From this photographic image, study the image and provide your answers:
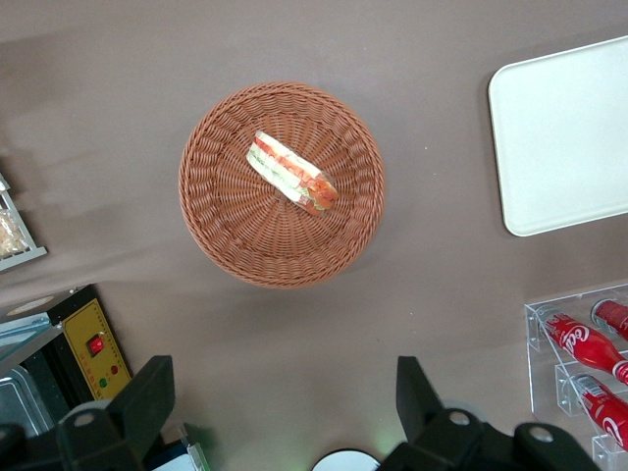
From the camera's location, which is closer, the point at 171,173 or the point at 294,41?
the point at 294,41

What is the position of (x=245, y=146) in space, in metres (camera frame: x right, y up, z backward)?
(-0.107, 0.141, -0.572)

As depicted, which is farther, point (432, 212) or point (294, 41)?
point (432, 212)

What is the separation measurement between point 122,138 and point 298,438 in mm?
596

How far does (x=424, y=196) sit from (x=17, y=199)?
63.8 cm

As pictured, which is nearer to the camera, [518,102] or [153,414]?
[153,414]

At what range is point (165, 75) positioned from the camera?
0.555 metres

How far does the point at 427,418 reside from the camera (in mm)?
112

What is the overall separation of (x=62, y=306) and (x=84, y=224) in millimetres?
136

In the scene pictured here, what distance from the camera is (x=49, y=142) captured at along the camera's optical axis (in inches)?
22.52

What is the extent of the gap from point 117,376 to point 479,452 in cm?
64.9

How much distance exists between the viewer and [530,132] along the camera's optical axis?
0.585m

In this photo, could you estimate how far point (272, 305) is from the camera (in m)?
0.641

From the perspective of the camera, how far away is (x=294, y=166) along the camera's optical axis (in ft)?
1.583

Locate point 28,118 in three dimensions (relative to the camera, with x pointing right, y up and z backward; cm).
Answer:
(-42.8, 18.2, -56.3)

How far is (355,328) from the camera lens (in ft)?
2.148

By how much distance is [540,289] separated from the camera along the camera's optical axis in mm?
648
